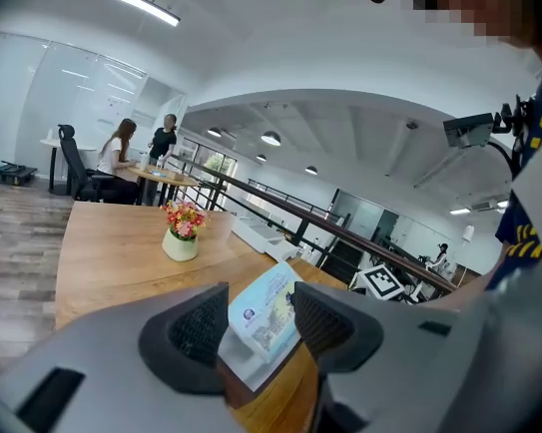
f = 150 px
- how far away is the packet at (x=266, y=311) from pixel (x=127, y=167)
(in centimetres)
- 196.7 cm
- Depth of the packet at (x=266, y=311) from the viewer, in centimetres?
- 19.6 cm
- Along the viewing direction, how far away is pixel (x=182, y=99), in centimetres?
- 235.6 cm
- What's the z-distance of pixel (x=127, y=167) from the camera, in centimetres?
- 119.7 cm
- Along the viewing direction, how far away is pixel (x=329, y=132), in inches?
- 168.9 in
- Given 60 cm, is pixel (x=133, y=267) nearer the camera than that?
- yes
